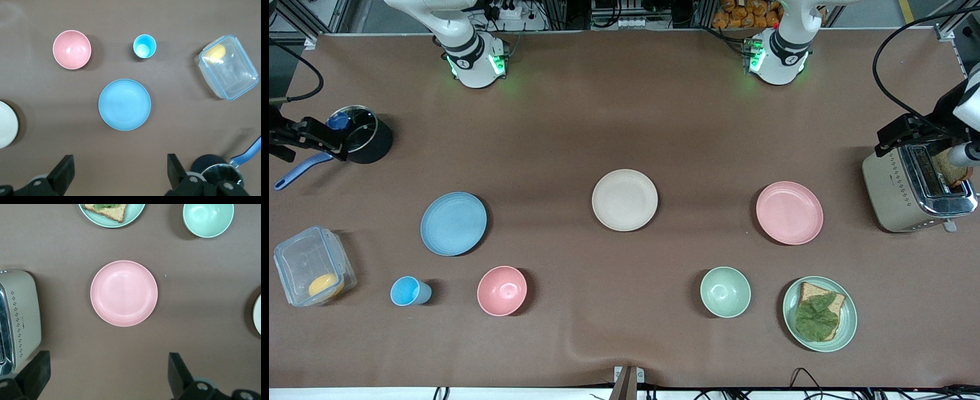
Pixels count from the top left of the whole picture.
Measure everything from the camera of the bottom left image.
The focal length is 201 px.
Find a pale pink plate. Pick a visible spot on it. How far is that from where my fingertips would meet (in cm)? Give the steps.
Where the fingertips would meet: at (109, 363), depth ≈ 16.4 cm
Pale pink plate: at (124, 293), depth ≈ 61.5 cm
Forward = object depth - fingertip depth = 61.5 - 16.4 = 45.1 cm
Right of the fingertips ≈ 1.7 cm
Down from the fingertips ≈ -4.5 cm
Straight-line distance = √(forward² + right² + down²) = √(45.1² + 1.7² + (-4.5)²) = 45.4 cm
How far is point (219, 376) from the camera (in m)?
0.65
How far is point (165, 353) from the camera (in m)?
0.65
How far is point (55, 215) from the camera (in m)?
0.58
